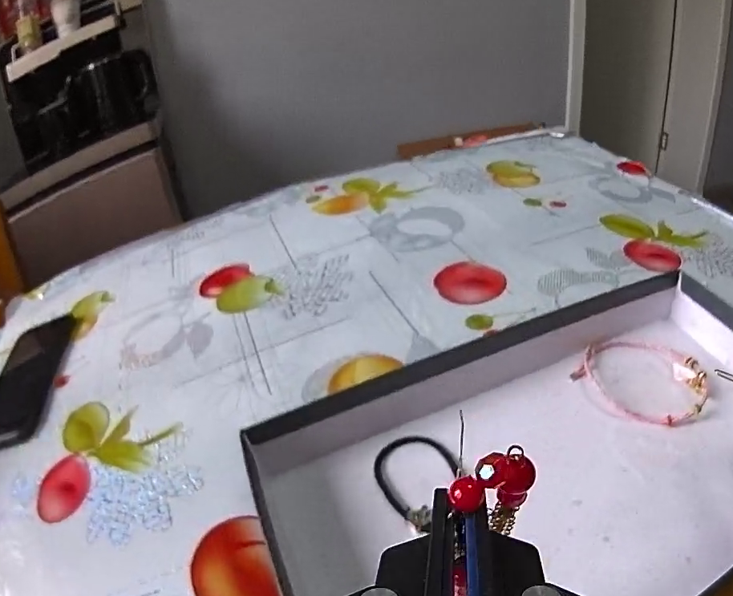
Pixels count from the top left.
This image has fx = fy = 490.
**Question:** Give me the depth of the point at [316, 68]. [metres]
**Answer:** Approx. 1.281 m.

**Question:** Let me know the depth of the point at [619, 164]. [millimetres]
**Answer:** Approx. 559 mm.

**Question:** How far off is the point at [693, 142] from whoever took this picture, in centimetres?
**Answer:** Approx. 194.7 cm.

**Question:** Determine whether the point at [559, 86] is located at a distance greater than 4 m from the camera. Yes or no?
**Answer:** No.

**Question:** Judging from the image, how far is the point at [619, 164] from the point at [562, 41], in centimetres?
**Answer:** Approx. 118.2 cm.

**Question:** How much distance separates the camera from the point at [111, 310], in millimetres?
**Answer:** Approx. 440 mm.

